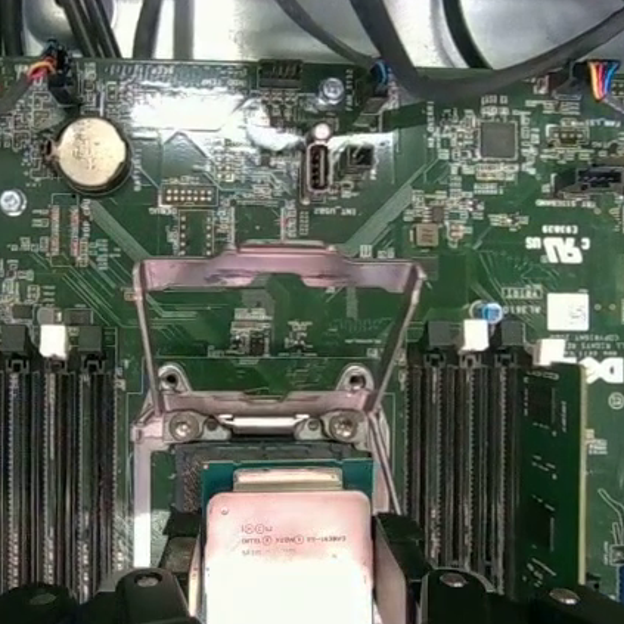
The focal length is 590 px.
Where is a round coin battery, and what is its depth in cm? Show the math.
Location: (92, 151)
Edges: (62, 125), (121, 183)
Span in pixels = √((121 - 62)² + (183 - 125)²) = 83 px
True span ≈ 2.4 cm
Depth = focal length × true span / span in pixels = 590 × 2.4 / 83 = 17.1 cm
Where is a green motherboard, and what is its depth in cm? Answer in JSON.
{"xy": [493, 245], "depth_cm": 18.1}
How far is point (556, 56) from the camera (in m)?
0.172
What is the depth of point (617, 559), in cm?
18.1
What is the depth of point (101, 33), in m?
0.186
